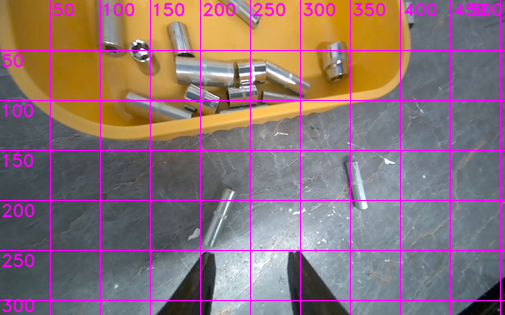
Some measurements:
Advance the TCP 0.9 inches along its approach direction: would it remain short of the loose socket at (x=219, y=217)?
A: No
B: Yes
B
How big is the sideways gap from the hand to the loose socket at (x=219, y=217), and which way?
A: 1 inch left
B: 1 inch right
A
